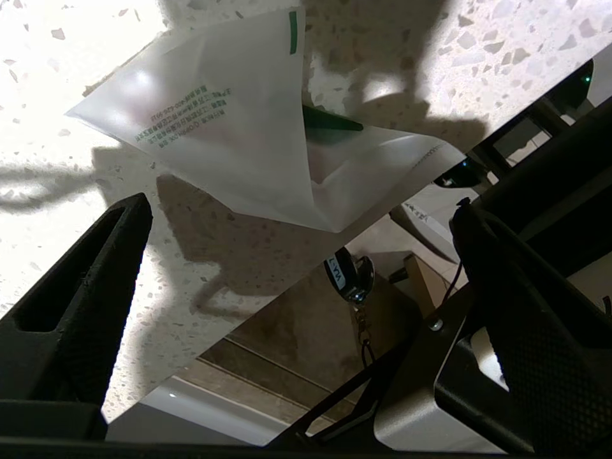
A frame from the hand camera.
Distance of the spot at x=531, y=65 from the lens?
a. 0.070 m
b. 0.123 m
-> b.
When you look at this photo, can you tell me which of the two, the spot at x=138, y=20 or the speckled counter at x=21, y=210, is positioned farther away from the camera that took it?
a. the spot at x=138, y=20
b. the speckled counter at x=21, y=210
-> b.
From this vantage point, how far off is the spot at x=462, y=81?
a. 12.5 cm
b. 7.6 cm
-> a.
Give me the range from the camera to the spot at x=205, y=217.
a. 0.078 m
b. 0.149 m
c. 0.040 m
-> b.
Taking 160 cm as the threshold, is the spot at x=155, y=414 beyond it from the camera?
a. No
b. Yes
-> a.
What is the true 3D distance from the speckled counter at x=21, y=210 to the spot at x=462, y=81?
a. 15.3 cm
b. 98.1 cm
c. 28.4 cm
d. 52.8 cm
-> a.
